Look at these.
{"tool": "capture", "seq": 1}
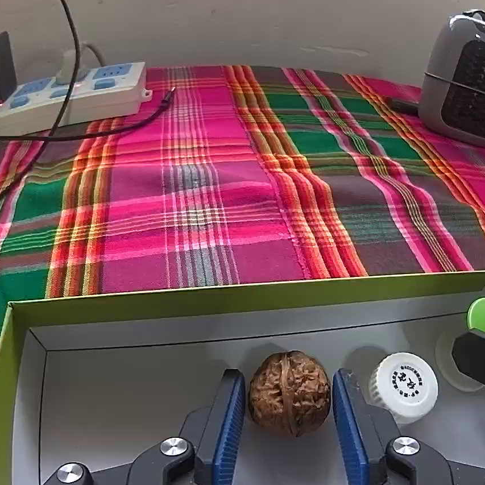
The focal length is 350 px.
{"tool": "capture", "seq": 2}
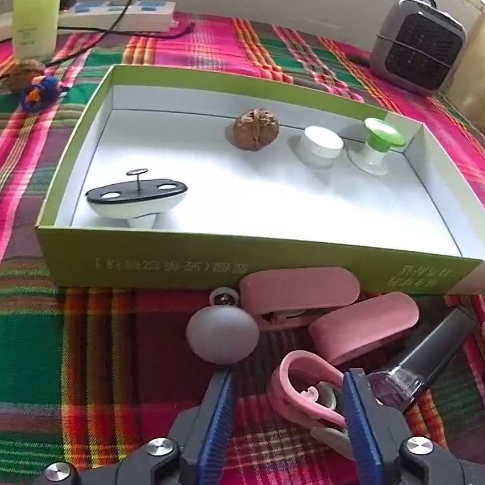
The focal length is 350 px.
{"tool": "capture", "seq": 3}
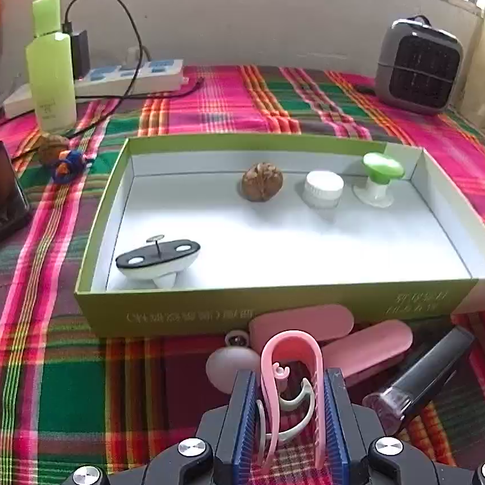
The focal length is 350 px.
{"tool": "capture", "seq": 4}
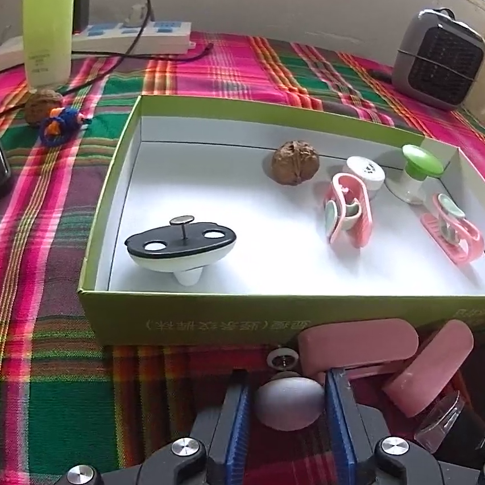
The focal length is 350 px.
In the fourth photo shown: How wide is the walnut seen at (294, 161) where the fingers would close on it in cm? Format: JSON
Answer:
{"value_cm": 2.9}
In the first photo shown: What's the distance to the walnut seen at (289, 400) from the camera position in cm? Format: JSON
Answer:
{"value_cm": 10.6}
